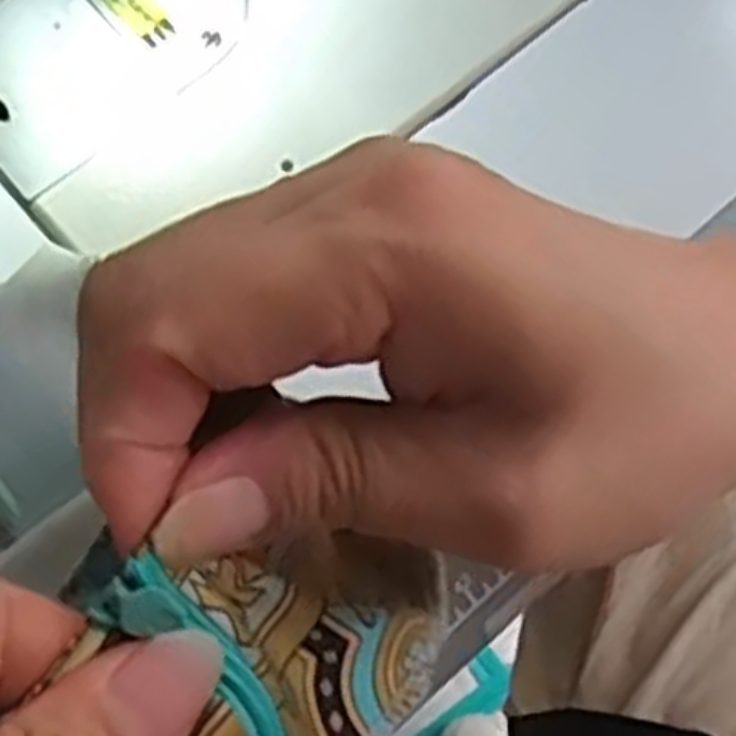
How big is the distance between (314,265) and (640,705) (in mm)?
432

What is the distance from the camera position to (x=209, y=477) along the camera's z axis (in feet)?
0.609

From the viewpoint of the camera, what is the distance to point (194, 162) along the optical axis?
33.2 cm

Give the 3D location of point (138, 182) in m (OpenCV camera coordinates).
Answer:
(-0.066, -0.054, 0.330)

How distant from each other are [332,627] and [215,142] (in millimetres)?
174

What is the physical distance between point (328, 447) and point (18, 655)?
2.28 inches

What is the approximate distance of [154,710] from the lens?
0.178m

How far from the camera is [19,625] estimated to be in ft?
0.586

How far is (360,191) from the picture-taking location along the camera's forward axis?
6.99 inches

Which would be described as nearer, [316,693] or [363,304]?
[363,304]

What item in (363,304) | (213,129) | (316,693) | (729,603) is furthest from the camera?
(729,603)

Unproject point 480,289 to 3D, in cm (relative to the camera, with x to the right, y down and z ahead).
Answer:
(1.7, -1.2, 17.3)

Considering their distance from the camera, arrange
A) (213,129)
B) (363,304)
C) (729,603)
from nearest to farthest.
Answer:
(363,304) < (213,129) < (729,603)

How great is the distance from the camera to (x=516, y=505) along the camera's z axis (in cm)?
18.2

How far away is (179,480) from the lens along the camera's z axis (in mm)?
184

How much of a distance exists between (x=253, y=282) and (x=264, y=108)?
17.8 centimetres

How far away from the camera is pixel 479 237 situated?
17.2 centimetres

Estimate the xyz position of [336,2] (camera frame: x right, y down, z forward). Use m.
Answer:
(-0.009, -0.112, 0.350)

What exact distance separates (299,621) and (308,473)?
0.099 feet

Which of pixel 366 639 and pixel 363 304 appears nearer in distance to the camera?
pixel 363 304

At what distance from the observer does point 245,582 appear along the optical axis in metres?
0.200

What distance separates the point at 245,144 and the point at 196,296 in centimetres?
17.0

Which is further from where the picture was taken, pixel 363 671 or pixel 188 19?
pixel 188 19
